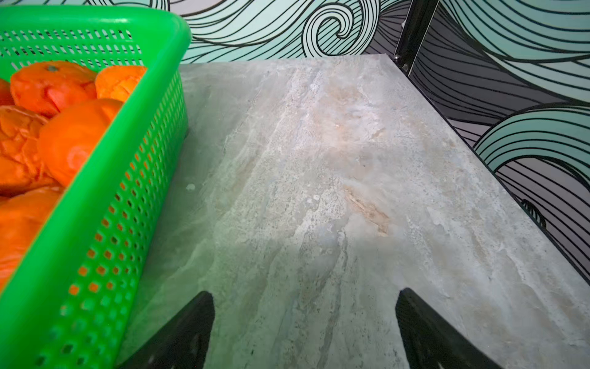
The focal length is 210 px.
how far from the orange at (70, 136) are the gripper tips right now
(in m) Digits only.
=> 0.176
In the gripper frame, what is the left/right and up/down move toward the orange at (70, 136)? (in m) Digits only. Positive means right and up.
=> -0.152, 0.053
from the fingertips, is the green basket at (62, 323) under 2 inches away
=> Nope
